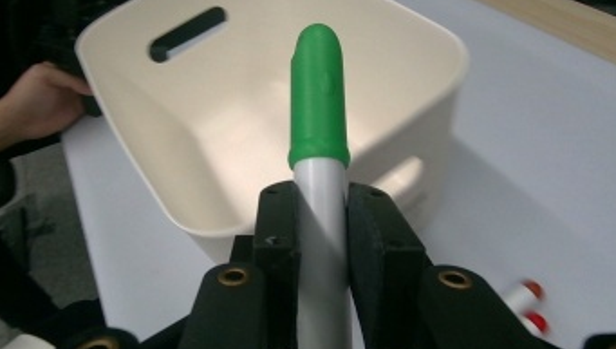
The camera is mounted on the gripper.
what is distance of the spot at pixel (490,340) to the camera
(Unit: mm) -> 56
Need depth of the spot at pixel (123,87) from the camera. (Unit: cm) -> 33.9
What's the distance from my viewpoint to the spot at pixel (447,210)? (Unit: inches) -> 12.6
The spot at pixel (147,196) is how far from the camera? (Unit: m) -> 0.387
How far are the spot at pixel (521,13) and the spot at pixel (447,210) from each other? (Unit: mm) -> 269
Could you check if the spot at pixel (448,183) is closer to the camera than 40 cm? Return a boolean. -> True
